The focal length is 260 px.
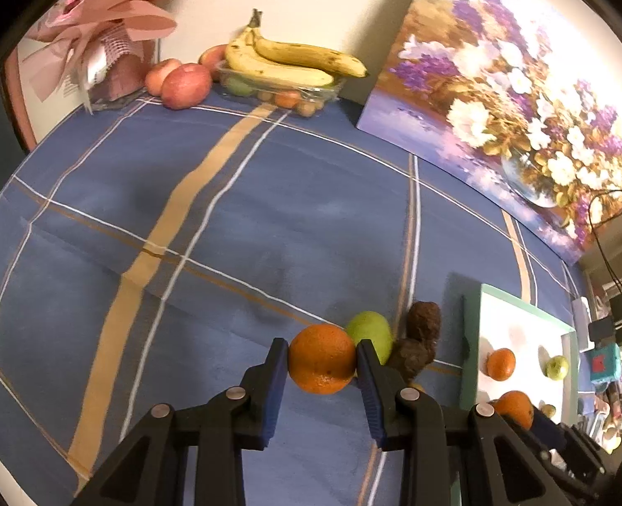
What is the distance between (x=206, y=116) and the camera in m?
0.295

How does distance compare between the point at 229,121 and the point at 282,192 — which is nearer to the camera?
the point at 282,192

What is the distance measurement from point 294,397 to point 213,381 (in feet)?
0.198

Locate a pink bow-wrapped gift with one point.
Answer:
[98, 60]

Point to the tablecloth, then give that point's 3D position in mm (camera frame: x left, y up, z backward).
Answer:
[232, 242], at (68, 9, -212)

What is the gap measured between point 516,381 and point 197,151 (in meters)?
0.467

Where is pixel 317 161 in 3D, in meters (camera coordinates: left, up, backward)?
(-0.007, 0.107, -0.285)

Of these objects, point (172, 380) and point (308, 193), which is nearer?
point (172, 380)

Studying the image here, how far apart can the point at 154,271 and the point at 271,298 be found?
0.102m

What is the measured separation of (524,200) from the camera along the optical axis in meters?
0.334

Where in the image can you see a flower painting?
(501,109)

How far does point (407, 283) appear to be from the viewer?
0.232 meters

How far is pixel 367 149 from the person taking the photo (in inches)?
12.78

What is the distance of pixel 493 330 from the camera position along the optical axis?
0.229m

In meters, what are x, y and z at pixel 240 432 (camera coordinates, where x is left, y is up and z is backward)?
(0.021, -0.052, -0.059)

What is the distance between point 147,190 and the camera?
219 millimetres

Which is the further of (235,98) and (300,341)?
(235,98)

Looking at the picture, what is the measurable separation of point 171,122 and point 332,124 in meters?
0.229

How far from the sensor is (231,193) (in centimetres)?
23.6

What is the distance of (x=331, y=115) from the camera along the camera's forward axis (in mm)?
356
